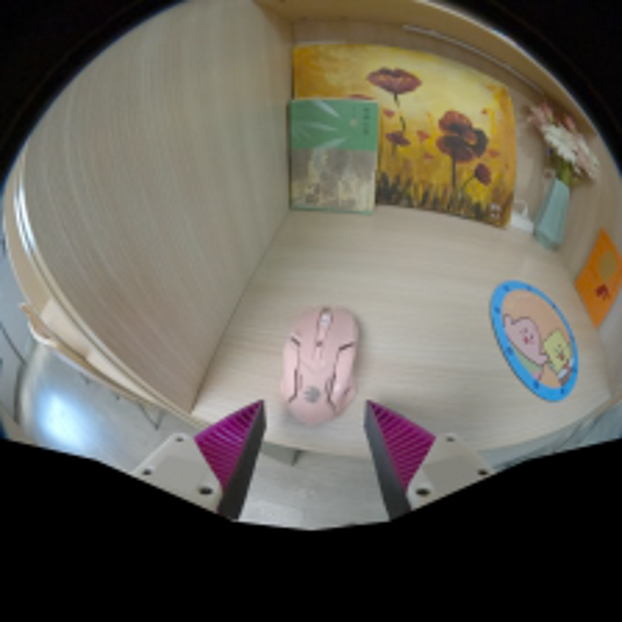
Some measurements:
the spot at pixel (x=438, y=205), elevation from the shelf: 2.1 cm
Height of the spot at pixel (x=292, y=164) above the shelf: 9.6 cm
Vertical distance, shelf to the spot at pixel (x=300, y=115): 19.7 cm
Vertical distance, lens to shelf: 21.6 cm
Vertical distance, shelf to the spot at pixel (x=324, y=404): 2.5 cm
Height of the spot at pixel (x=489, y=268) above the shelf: 0.0 cm
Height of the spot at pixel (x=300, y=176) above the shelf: 7.1 cm
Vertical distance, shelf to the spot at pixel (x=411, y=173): 7.9 cm
